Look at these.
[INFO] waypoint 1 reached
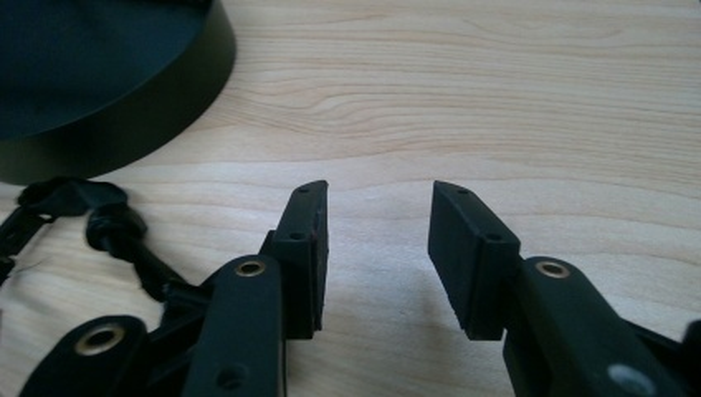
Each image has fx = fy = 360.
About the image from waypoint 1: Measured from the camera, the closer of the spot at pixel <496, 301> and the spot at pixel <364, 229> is the spot at pixel <496, 301>.
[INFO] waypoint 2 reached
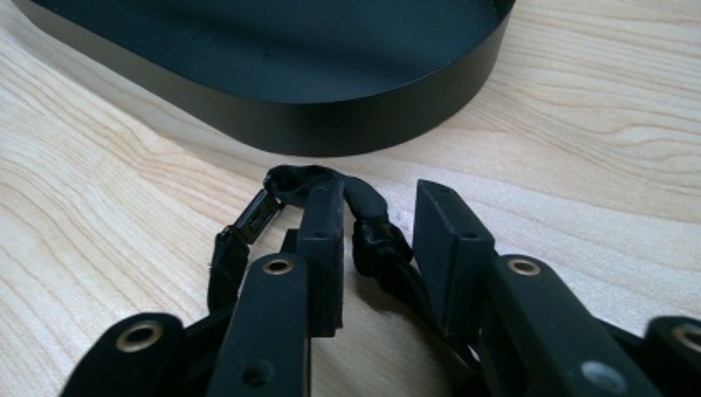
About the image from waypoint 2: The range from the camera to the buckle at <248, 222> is 108mm.
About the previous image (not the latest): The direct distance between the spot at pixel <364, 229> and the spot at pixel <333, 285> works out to 24mm.
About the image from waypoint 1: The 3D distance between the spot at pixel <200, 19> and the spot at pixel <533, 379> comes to 243mm.
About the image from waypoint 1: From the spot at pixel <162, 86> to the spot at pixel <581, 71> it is 189mm.
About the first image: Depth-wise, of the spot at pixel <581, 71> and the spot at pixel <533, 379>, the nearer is the spot at pixel <533, 379>.
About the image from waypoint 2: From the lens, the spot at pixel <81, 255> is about 127mm away.
